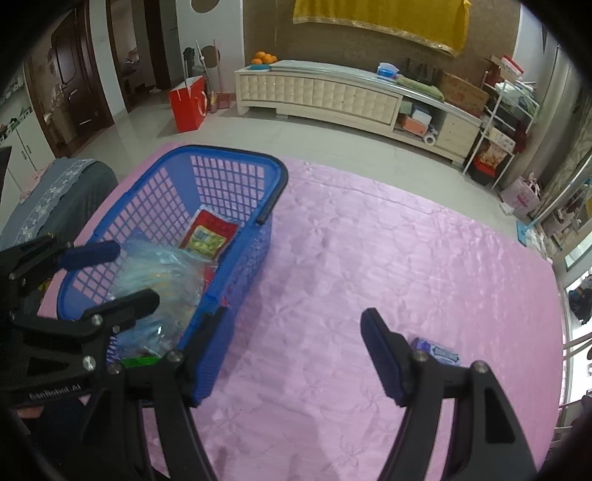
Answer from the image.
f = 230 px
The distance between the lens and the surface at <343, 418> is 198 mm.
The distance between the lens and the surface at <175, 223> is 296 mm.
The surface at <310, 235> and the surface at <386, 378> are 265 mm apart.
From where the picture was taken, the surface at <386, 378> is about 75 mm away.
